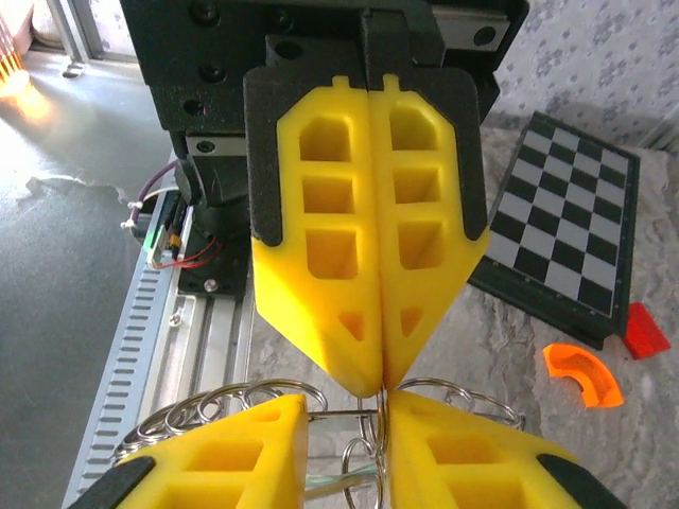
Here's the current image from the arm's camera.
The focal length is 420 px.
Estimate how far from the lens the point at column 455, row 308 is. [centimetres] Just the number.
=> 48.6
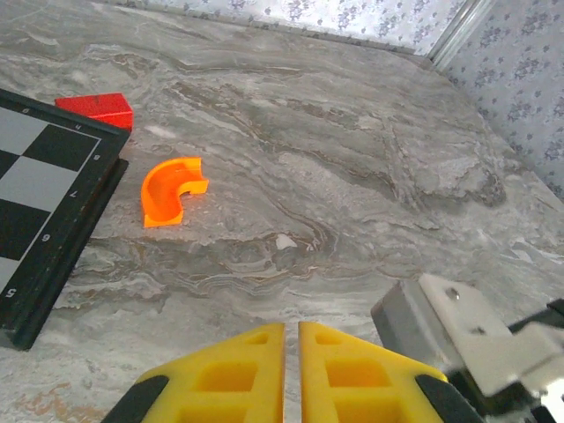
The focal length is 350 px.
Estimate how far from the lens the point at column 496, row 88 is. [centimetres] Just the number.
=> 78.0
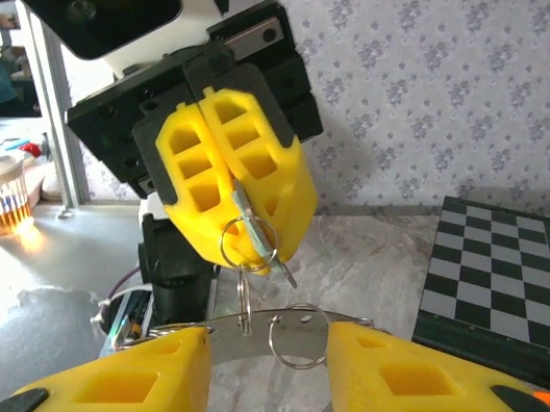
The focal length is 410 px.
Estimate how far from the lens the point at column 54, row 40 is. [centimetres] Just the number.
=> 66.2
